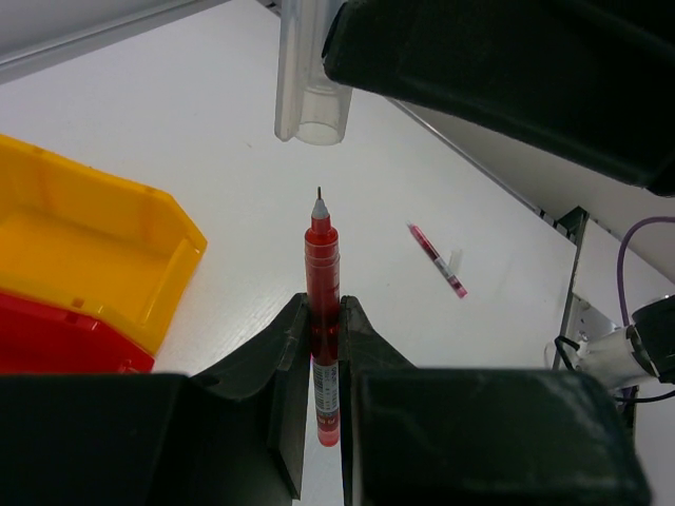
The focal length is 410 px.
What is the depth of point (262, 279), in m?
0.427
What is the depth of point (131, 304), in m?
0.362
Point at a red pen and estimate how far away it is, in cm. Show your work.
Location: (420, 237)
Edges: (410, 223), (464, 295)
Size in the image = √((464 - 410)² + (295 - 223)²) = 90 px
Actual size ≈ 11.8 cm
Depth = focal length × actual size / size in the image = 410 × 11.8 / 90 = 53.8 cm
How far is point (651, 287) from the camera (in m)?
0.701
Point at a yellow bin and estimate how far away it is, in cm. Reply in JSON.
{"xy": [99, 245], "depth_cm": 37.8}
